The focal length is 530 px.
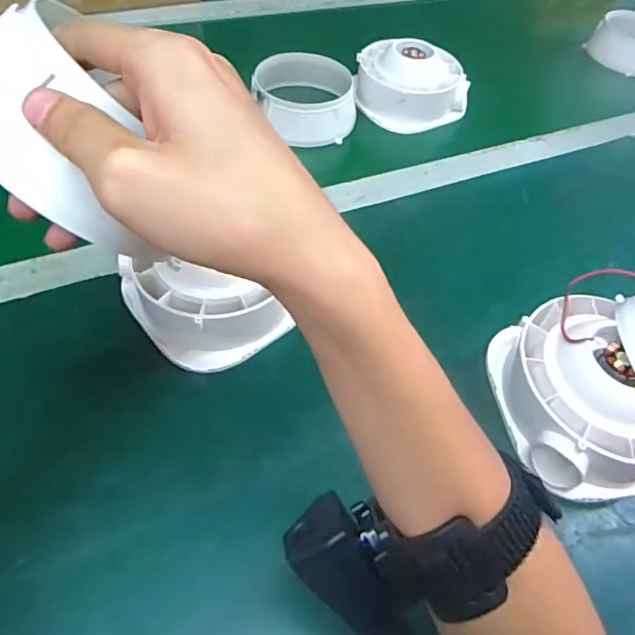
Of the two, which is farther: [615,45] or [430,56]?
[615,45]

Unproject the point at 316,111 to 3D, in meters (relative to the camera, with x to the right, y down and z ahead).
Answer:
(0.001, -0.232, 0.556)

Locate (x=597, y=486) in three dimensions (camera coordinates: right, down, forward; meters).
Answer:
(0.188, 0.109, 0.360)

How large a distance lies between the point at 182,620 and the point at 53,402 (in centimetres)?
16.4

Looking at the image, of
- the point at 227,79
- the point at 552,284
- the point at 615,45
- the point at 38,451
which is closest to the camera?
the point at 227,79

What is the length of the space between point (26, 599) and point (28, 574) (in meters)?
0.012

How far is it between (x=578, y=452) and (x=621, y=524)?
0.065 m

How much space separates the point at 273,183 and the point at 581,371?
28.3 centimetres

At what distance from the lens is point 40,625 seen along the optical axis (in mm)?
316

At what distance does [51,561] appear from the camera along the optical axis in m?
0.333

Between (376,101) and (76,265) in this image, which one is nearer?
(76,265)

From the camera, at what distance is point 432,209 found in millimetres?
516

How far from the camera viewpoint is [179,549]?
34.0 centimetres

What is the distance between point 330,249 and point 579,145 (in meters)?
0.547

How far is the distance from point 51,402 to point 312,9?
67.4 centimetres

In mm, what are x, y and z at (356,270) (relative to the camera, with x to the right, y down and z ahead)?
(14, -18, 180)

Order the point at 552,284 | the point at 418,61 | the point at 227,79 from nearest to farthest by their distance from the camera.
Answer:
the point at 227,79 < the point at 552,284 < the point at 418,61

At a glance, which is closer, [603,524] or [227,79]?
[227,79]

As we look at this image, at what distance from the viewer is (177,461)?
1.218 ft

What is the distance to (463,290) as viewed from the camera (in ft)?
1.512

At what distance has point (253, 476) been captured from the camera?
0.367 m

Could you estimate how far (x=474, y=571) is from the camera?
0.214m

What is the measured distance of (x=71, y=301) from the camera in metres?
0.427
